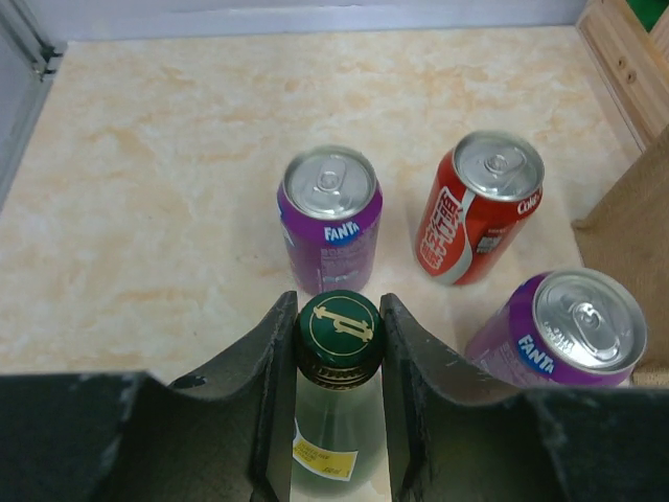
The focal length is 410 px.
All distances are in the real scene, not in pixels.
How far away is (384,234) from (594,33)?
0.355 metres

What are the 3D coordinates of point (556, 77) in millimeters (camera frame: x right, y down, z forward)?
(239, -191, 445)

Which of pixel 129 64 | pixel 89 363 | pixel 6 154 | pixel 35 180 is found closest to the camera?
pixel 89 363

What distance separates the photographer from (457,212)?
0.817 feet

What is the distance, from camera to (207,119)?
1.364 feet

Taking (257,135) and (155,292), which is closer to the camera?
(155,292)

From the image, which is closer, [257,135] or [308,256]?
[308,256]

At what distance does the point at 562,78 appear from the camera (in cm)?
44.4

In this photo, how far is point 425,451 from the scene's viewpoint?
3.1cm

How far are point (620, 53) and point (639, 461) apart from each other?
0.517m

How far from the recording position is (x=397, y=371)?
8.0 centimetres

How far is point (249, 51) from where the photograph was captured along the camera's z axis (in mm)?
466

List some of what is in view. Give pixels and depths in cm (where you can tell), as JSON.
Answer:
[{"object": "red Coke", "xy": [481, 204], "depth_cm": 23.6}, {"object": "purple Fanta", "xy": [329, 214], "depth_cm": 22.8}, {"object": "bottle", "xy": [332, 424]}]

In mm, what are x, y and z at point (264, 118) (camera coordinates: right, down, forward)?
(-76, -136, 416)

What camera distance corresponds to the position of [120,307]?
31.9 centimetres

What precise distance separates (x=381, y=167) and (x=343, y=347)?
1.016ft

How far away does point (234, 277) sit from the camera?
332mm

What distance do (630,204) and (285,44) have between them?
15.19 inches
